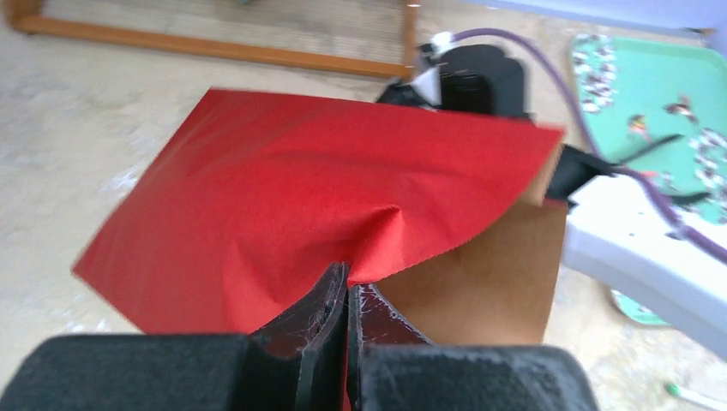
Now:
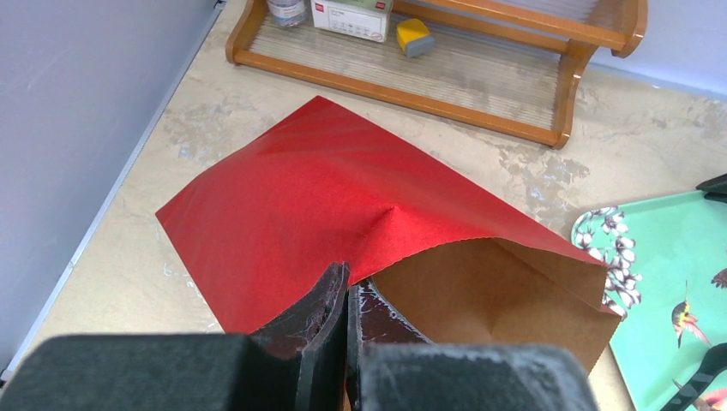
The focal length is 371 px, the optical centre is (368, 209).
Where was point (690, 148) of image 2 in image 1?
[526, 64]
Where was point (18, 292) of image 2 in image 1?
out of view
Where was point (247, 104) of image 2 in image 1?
[55, 82]
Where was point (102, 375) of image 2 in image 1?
on the gripper
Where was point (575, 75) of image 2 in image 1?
[411, 4]
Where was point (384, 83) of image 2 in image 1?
[219, 37]
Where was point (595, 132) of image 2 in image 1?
hidden
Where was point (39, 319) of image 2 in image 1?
out of view
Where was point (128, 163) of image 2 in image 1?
out of view
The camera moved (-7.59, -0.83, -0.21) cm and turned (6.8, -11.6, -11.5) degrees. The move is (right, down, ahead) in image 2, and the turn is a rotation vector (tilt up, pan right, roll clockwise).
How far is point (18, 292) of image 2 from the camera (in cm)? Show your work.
Match in image 1: out of view, so can't triangulate
Depth ≈ 42.6 cm
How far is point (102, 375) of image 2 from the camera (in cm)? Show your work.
Match in image 1: it moves with the camera, so can't triangulate
Depth ≈ 3.1 cm
